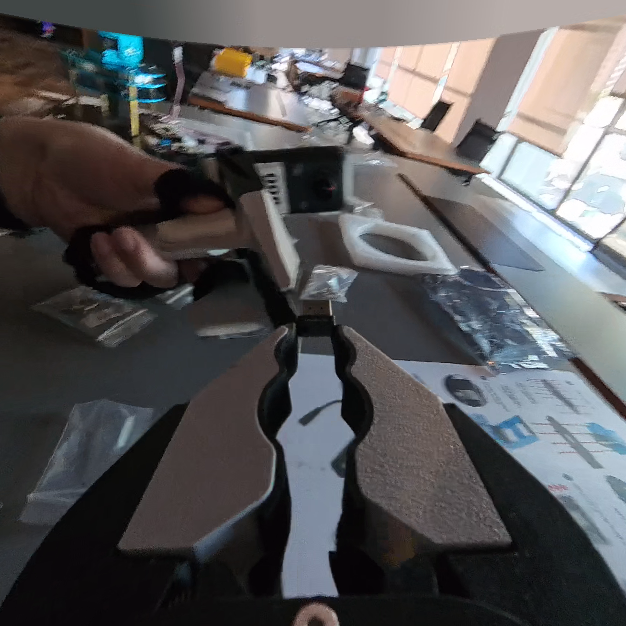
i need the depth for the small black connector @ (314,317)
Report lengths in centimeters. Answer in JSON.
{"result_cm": 15}
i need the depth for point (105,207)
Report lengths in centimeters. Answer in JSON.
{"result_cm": 23}
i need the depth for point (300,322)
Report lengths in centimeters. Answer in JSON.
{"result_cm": 14}
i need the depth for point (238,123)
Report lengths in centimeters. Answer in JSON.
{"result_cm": 84}
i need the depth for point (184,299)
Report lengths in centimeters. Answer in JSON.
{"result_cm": 30}
